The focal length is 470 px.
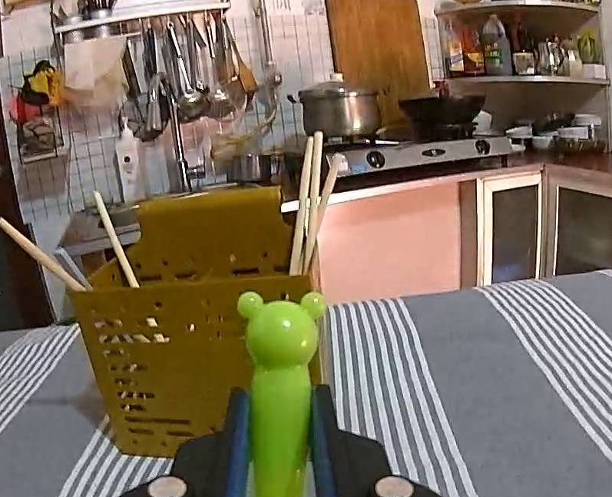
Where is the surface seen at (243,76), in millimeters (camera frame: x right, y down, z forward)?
(-207, -594, 1546)

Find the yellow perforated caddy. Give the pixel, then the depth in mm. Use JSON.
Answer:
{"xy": [169, 356], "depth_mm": 274}

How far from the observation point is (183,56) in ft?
4.767

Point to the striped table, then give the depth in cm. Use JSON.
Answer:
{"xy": [545, 425], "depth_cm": 27.8}

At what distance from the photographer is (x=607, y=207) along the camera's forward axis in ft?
4.278

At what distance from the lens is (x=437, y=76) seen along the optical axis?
6.341ft

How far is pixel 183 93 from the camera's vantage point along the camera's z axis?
1.450 m

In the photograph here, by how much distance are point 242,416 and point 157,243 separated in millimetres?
249

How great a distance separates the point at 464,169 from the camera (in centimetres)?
139.6

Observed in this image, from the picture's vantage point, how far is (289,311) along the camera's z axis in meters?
0.111

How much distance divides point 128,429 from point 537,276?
1.642 m

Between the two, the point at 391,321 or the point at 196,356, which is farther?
the point at 391,321

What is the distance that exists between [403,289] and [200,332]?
4.102 ft

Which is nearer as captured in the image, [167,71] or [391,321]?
[391,321]

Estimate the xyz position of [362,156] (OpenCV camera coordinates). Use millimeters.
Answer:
(160, -258, 1303)

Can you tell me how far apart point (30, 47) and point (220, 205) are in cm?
146.7

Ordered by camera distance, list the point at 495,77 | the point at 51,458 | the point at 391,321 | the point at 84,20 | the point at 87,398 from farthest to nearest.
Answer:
the point at 495,77, the point at 84,20, the point at 391,321, the point at 87,398, the point at 51,458

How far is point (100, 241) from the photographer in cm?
100.7

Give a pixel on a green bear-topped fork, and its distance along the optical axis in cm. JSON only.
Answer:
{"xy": [280, 386], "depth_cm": 10.8}

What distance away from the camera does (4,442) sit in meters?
0.304
